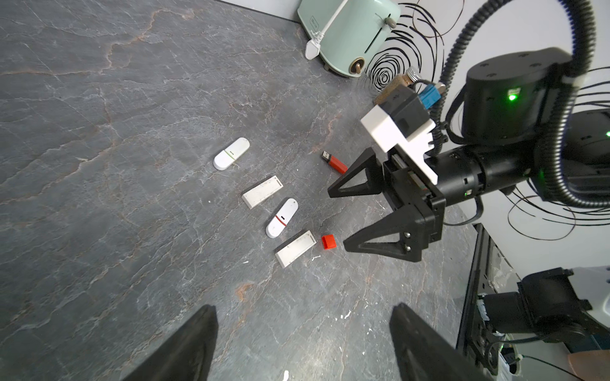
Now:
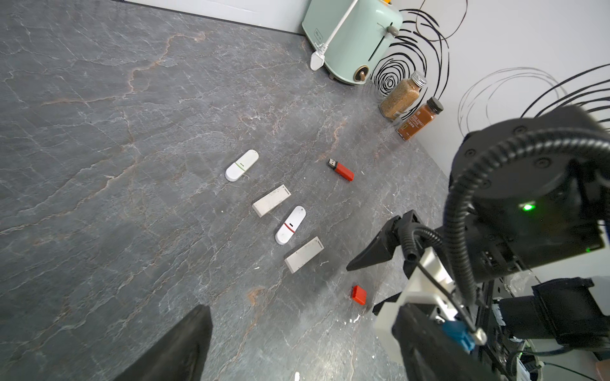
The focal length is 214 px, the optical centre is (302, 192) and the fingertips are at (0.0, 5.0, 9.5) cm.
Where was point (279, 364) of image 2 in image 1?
[267, 363]
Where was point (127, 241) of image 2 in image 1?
[101, 231]
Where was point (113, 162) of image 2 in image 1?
[86, 143]
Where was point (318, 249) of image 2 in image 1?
[310, 243]
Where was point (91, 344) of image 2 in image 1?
[56, 345]
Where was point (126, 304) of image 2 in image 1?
[99, 300]
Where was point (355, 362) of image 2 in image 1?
[346, 359]
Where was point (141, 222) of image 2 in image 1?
[118, 211]
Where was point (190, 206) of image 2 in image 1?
[174, 195]
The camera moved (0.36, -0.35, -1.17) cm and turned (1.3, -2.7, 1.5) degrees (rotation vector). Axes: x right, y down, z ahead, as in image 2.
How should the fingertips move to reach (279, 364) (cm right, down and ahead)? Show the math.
Same point in image 1: (267, 363)
Lens distortion: small
With the camera's turn undone = (267, 363) rotated by (-1.3, 2.7, -1.5) degrees = (281, 371)
Shift in y = 371 − 364 = 7 px, too small to triangulate
Depth ≈ 20.4 cm
Right of the camera ≈ -2.3 cm
Down from the camera ≈ 15.4 cm
From the fingertips = (right, down, depth) − fingertips = (-2.3, 15.4, 20.4) − (0.0, 5.0, 9.5) = (-2.3, 10.4, 10.9) cm
Between the fingers? no
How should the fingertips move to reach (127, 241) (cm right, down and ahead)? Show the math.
Same point in image 1: (101, 231)
Lens distortion: small
With the camera's turn undone = (101, 231) rotated by (-1.3, 2.7, -1.5) degrees = (119, 239)
Shift in x = 119 − 127 = -8 px, too small to triangulate
Depth ≈ 19.0 cm
Right of the camera ≈ -15.6 cm
Down from the camera ≈ 4.1 cm
From the fingertips = (right, down, depth) − fingertips = (-15.6, 4.1, 19.0) − (0.0, 5.0, 9.5) = (-15.6, -0.9, 9.5) cm
Between the fingers? no
